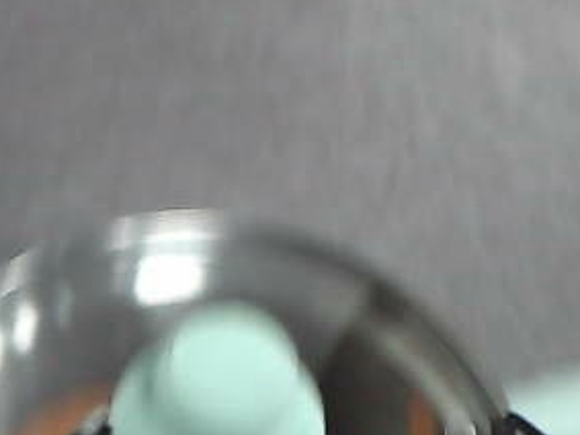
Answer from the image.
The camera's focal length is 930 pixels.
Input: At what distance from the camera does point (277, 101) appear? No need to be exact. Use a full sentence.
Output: The picture puts point (277, 101) at a depth of 22 in.
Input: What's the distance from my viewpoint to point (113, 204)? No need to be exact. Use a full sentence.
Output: Looking through the camera, point (113, 204) is about 19 in away.
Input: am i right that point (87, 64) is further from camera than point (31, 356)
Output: Yes
